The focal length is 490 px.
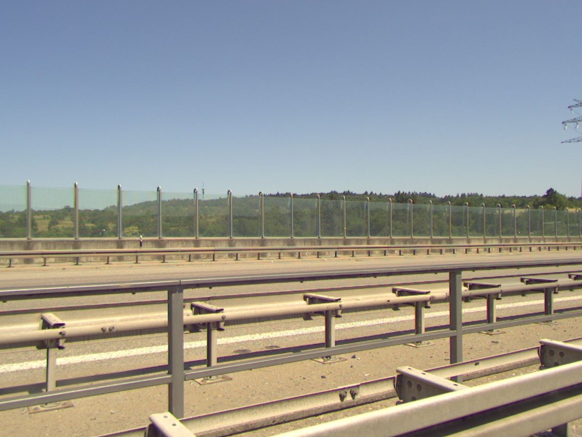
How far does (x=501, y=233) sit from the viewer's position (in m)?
40.2

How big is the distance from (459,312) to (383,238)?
24486 millimetres

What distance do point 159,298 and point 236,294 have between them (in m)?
1.70

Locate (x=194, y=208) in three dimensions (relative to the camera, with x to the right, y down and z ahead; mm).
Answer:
(-5024, -511, 24891)

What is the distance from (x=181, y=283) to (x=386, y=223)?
2214 centimetres

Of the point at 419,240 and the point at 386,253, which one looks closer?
the point at 386,253

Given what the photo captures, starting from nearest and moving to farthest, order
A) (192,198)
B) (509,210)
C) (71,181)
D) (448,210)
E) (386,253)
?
(71,181) → (192,198) → (386,253) → (448,210) → (509,210)

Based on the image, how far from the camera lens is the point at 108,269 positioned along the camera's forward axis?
1788 centimetres

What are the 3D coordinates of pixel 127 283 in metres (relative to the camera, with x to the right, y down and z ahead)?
(-4.38, 1.68, 12.74)

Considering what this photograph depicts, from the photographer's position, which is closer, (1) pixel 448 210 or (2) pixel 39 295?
(2) pixel 39 295

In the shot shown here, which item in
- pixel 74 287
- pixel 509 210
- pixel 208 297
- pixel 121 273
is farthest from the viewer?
pixel 509 210

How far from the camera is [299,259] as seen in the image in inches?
950

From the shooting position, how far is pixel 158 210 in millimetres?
23748

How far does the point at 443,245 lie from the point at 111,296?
29787 mm

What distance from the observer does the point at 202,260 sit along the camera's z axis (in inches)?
902

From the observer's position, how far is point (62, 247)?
1984 centimetres

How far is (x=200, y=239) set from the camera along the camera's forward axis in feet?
81.7

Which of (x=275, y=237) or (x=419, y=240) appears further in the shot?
(x=419, y=240)

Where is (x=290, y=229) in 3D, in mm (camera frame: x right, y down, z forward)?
(-49, 608, 28406)

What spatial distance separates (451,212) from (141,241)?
76.7 feet

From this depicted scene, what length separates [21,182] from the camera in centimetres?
2014

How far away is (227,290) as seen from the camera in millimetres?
11193

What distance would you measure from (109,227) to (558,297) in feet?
61.3
